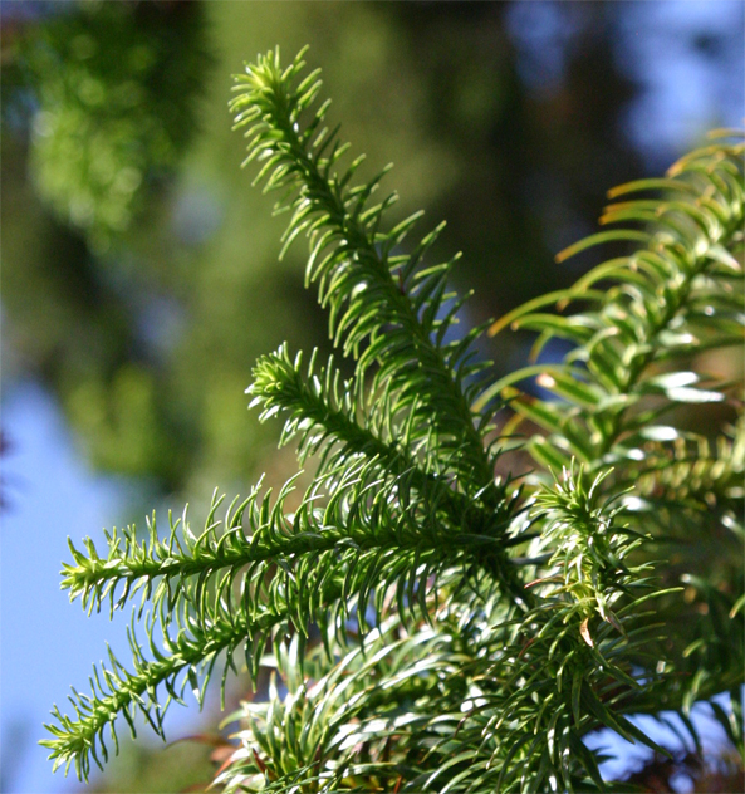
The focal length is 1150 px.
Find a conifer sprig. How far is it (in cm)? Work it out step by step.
Location: (367, 268)
Edge pixels: (254, 64), (488, 486)
Size in pixels = √((488 − 254)² + (486 − 64)²) = 483 px
Real size ≈ 13.0 cm
Distance = focal length × real size / size in pixels = 1150 × 13.0 / 483 = 31.0 cm
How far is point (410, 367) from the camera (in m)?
0.31
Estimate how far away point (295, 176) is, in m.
0.31
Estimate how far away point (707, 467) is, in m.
0.41
